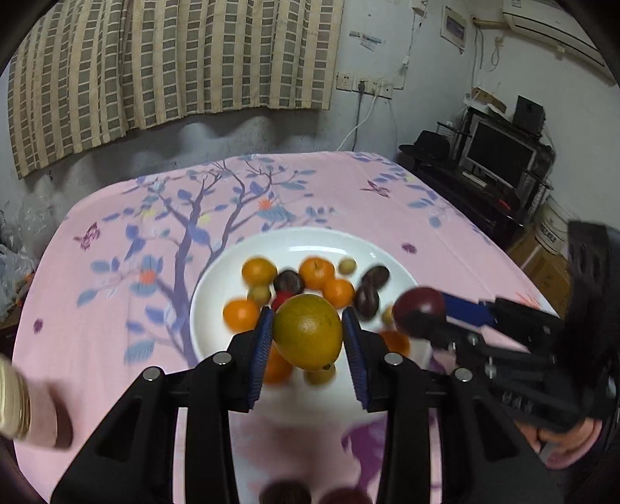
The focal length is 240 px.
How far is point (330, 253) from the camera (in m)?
0.324
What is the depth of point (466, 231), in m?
0.408
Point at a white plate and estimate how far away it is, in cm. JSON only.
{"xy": [295, 403], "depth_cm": 18.5}
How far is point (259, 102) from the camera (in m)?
0.784
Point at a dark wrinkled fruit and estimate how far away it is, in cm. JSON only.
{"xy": [289, 282], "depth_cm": 26.0}
